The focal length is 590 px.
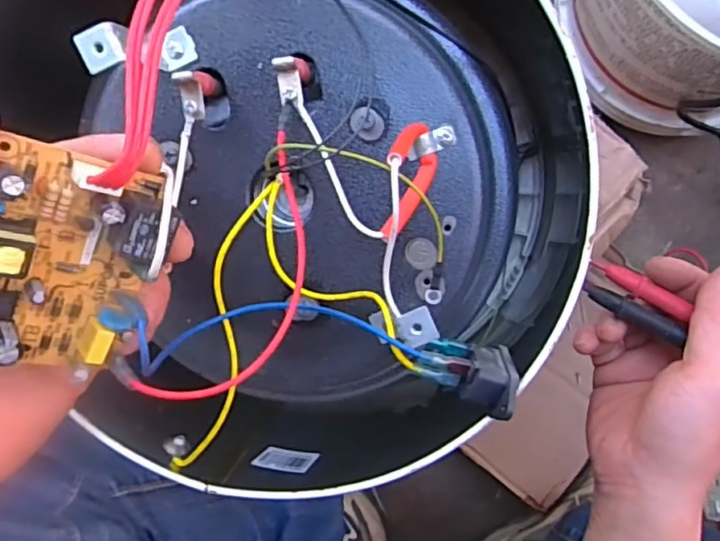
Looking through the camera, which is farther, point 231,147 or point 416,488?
point 416,488

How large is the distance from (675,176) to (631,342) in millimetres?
365

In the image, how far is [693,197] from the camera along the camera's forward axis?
1.995 ft

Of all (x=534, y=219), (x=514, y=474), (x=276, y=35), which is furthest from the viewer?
(x=514, y=474)

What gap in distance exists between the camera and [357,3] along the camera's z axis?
0.262 m

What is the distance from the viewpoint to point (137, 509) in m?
0.320

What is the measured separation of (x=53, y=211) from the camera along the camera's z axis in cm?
20.2

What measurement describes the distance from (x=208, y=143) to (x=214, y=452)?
160 mm

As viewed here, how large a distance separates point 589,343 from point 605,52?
1.009 ft

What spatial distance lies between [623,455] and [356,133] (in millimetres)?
208

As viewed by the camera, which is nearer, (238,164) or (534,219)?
(238,164)

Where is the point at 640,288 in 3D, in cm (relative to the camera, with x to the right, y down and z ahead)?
(15.0, 1.0, 29.6)

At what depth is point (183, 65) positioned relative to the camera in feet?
0.906

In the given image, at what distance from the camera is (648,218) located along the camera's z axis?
606mm

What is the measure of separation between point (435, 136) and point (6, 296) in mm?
172

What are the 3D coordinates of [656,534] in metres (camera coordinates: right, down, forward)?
(0.145, 0.128, 0.267)

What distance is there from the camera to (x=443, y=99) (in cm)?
26.2

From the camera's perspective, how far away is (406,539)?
0.657 meters

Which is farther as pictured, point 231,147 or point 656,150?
point 656,150

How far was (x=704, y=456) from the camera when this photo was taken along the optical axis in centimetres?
25.3

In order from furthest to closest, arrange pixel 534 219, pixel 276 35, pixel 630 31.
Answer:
pixel 630 31, pixel 534 219, pixel 276 35

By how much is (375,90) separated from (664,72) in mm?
311

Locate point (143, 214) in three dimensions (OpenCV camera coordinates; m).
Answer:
(-0.069, -0.018, 0.204)
